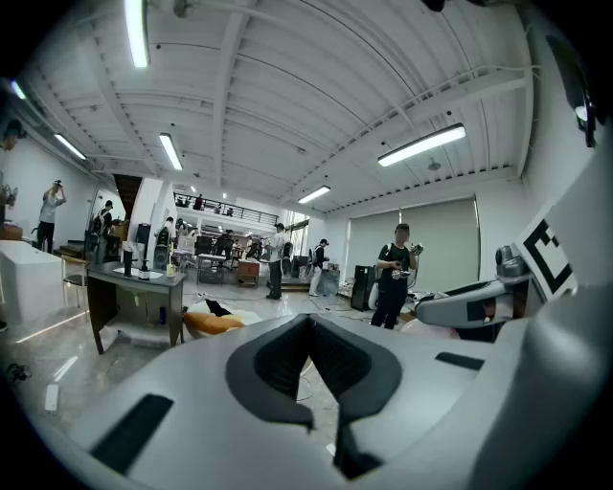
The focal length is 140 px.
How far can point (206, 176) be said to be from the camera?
328.3 cm

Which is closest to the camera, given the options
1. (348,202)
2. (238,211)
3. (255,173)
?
(255,173)

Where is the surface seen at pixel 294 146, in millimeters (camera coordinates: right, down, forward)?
(-184, -1628, 2150)

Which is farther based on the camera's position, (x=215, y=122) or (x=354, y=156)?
(x=354, y=156)

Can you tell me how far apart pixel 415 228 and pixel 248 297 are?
415.4 centimetres

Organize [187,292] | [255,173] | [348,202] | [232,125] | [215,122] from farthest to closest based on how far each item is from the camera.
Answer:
[348,202], [255,173], [187,292], [232,125], [215,122]

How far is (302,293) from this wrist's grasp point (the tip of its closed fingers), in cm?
424.2

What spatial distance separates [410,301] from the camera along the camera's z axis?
2.525m

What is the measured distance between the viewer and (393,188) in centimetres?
293.1

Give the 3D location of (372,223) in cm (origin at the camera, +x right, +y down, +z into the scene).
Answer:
(190.7, -60.1, 392.8)

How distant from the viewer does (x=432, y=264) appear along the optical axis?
2539 mm

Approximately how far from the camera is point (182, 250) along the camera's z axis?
127.45 inches

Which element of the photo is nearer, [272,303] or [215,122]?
[215,122]

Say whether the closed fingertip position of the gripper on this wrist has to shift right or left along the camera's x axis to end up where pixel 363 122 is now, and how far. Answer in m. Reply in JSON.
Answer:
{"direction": "right", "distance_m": 0.744}

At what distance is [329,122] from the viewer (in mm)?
1573

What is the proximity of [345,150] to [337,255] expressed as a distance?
328.5 cm

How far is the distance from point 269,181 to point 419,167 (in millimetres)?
3299

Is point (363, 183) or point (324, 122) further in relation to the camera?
point (363, 183)

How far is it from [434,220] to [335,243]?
116.46 inches

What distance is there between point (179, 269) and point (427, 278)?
5.920 metres

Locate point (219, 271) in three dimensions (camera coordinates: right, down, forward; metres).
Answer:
(-2.430, 0.767, 3.735)

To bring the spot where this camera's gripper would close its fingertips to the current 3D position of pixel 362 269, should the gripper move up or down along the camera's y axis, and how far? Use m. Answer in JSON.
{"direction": "down", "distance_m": 0.520}

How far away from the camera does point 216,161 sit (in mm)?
2415

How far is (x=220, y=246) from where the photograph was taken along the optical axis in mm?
3977

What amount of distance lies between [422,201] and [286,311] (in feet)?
11.957

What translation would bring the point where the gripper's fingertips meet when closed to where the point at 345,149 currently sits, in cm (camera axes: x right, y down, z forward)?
(61.6, -154.7, 189.8)

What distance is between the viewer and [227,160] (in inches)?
102.39
